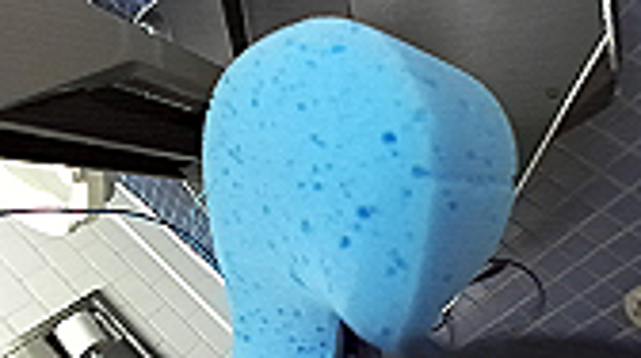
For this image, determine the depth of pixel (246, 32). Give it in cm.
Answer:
About 51.2 cm.
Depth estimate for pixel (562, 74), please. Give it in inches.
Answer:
About 12.2 in.
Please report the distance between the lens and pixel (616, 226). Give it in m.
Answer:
About 0.592 m.
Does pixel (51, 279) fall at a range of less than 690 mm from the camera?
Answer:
No.
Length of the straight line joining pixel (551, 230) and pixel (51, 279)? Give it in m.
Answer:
About 1.280 m.
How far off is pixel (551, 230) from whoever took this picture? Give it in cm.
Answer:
About 64.3 cm.
